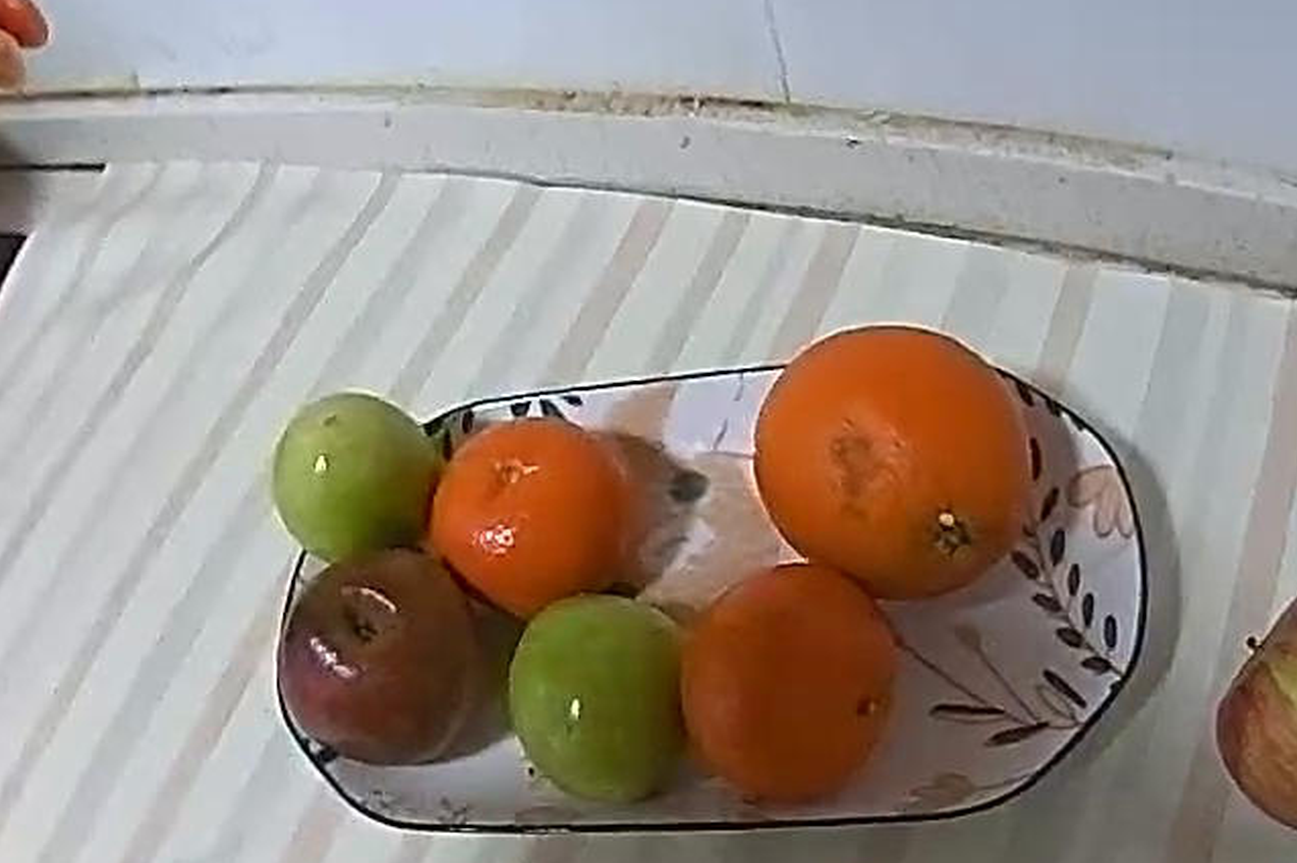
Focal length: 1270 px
> After rotating the image a quarter turn to the right, would the small orange at pixel 534,499 sit above or below the big orange at pixel 886,436?
Above
> Going sideways from the right border of the picture to the small orange at pixel 534,499, would the path cross the big orange at pixel 886,436's horizontal position?
Yes
> Compared with panning left, does panning the camera right carry more or less chance of the patterned plate at pixel 1010,666 blocking the middle of the view?
More
